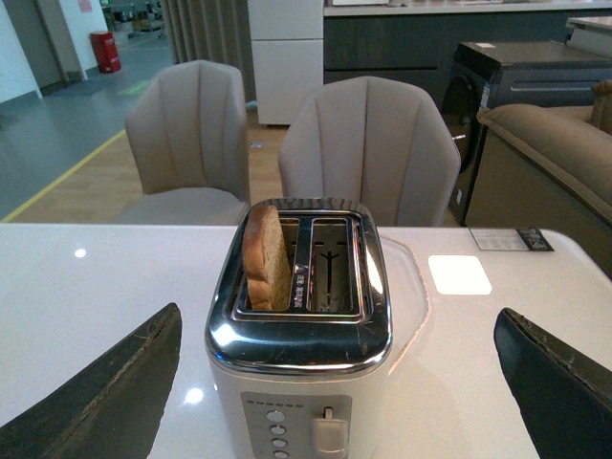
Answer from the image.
Order pixel x=606, y=355 and pixel x=236, y=206 by distance to the camera: which is closest? Answer: pixel x=606, y=355
Camera-to-pixel x=347, y=158 range? A rough figure will do. Answer: approximately 114cm
Which sits in front relative to the camera, pixel x=240, y=291 or pixel x=170, y=153? Answer: pixel x=240, y=291
How long would a straight line from pixel x=16, y=396 to pixel x=606, y=355 be? A rough figure will do. Answer: approximately 76cm
Which one is deeper in the image, pixel x=16, y=396 or pixel x=149, y=180? Answer: pixel x=149, y=180
How far from pixel x=236, y=206 is pixel x=240, y=291? A rough figure will do. Answer: approximately 112cm
